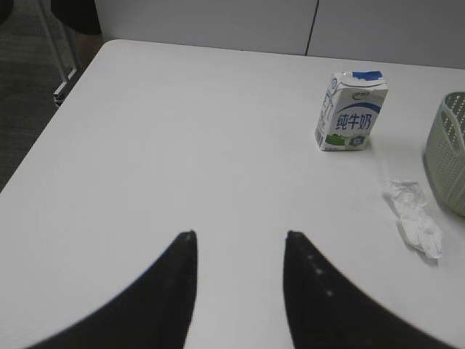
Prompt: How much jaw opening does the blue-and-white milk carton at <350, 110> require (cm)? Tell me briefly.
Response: Around 7.4 centimeters, I'd say.

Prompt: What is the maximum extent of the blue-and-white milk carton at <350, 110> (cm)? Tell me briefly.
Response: I make the blue-and-white milk carton at <350, 110> about 11.5 centimeters.

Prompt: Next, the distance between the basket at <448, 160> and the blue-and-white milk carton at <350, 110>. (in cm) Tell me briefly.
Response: Straight line: 12.8 centimeters.

